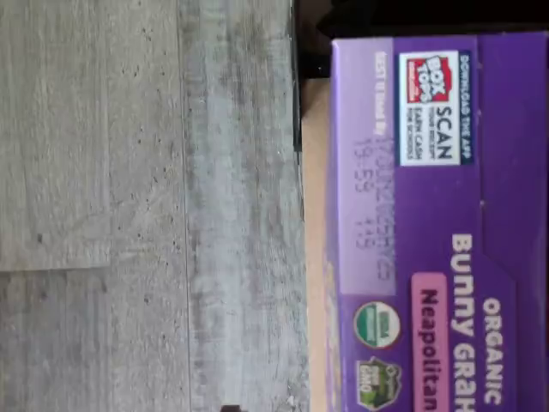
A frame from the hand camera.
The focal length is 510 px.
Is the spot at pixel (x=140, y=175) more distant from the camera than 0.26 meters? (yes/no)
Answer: Yes.
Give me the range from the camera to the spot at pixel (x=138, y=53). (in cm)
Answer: ~39.9 centimeters.
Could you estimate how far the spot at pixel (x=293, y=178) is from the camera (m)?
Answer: ~0.390 meters.
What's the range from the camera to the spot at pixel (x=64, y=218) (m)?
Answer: ~0.392 meters.
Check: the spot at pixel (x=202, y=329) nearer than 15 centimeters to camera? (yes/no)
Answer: No.
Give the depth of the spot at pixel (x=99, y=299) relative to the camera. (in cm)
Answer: ~38.7 centimeters.
